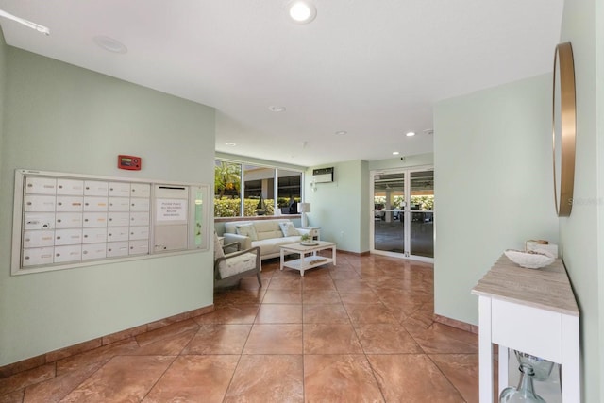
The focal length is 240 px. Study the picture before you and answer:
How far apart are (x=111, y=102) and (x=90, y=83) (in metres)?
0.19

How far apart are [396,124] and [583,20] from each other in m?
2.62

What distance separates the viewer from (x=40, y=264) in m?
1.84

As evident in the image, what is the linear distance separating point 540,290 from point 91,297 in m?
3.03

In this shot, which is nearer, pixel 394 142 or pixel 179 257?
pixel 179 257

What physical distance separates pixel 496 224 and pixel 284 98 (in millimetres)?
2429

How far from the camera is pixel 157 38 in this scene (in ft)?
5.38

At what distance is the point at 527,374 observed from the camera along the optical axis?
1.01m

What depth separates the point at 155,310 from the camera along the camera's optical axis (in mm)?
2383

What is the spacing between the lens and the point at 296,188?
721 centimetres

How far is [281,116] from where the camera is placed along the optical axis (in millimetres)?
3066

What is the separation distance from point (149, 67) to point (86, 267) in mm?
1773

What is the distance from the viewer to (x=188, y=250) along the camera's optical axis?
8.57 feet

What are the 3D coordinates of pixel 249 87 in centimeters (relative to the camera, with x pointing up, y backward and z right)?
(110, -229, -50)

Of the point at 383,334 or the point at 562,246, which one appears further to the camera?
the point at 383,334

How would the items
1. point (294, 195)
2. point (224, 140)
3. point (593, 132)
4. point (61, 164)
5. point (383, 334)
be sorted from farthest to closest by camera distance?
point (294, 195)
point (224, 140)
point (383, 334)
point (61, 164)
point (593, 132)

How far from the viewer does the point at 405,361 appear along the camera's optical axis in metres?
1.92

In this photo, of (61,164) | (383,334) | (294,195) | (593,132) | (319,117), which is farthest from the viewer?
(294,195)

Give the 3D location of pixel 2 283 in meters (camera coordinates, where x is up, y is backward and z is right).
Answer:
(-0.59, -1.71, -2.14)

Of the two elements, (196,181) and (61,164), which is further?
(196,181)

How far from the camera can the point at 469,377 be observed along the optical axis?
68.2 inches

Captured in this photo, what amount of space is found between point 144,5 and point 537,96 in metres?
3.04

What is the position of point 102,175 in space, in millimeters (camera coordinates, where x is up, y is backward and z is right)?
(232, -2098, -1752)
